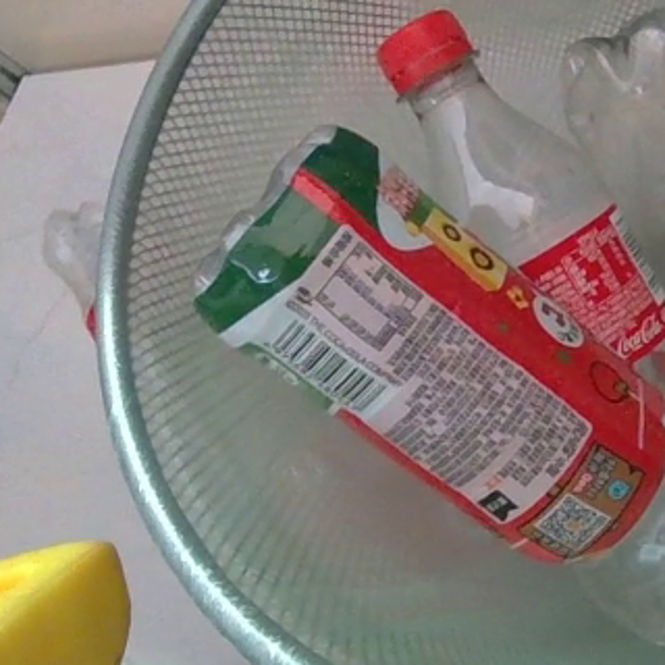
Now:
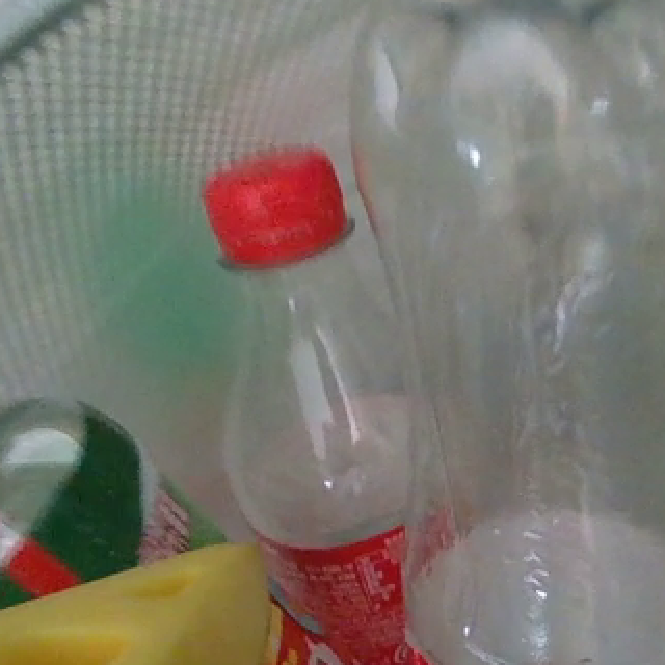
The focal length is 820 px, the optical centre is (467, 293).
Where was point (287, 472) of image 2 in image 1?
[473, 230]
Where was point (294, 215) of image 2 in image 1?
[436, 46]
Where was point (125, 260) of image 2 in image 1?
[335, 107]
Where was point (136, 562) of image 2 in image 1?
[376, 192]
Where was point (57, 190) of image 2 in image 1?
[287, 52]
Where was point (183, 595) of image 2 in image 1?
on the gripper
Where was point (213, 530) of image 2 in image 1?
[425, 218]
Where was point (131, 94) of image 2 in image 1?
out of view
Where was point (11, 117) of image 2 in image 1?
out of view
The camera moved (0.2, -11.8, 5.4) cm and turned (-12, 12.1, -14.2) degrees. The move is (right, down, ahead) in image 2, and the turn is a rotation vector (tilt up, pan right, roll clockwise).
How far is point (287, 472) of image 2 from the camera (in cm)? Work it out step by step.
Same point in image 1: (473, 230)
Lens distortion: small
Corrected for the turn = (473, 230) rotated by (12, -12.1, 14.2) degrees = (334, 31)
Shift in y = 31 − 472 = -441 px
Pixels from centre = 31 − 293 = -262 px
Depth = (focal length × move down − pixels from centre × move ahead) ÷ shift = (820 × (-11.8) − (-262) × 5.4) ÷ (-441) = (-9676 − (-1414.8)) ÷ (-441) = -8261.2 ÷ (-441) = 18.7 cm
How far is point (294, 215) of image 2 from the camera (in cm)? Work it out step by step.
Same point in image 1: (436, 46)
Lens distortion: small
Corrected for the turn = (436, 46) rotated by (12, -12.1, 14.2) degrees = (342, -188)
Shift in y = -188 − 215 = -403 px
Pixels from centre = -188 − 293 = -481 px
Depth = (focal length × move down − pixels from centre × move ahead) ÷ shift = (820 × (-11.8) − (-481) × 5.4) ÷ (-403) = (-9676 − (-2597.4)) ÷ (-403) = -7078.6 ÷ (-403) = 17.6 cm
